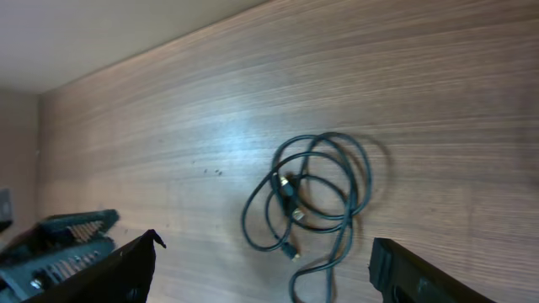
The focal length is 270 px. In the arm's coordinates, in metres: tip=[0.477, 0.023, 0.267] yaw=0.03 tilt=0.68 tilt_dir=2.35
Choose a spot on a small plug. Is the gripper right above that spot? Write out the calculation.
Small plug: at (289, 249)
Spot straight below the gripper: (376, 189)
Error right in the picture: about -0.119 m
Error up in the picture: about -0.090 m
Picture right, in the arm's axes = (cos(yaw), sin(yaw)) = (cos(0.03), sin(0.03)) = (1.000, 0.030)
Picture up, in the arm's axes = (-sin(yaw), cos(yaw)) = (-0.030, 1.000)
Move = error right * picture right + error up * picture up = -0.119 * (1.000, 0.030) + (-0.090) * (-0.030, 1.000) = (-0.116, -0.094) m
Goal = tip + move = (0.477, 0.023) + (-0.116, -0.094) = (0.361, -0.071) m
Length of the move = sqrt((-0.116)^2 + (-0.094)^2) = 0.149 m
Lined up (within 0.02 m)? 0.149 >= 0.02, so no
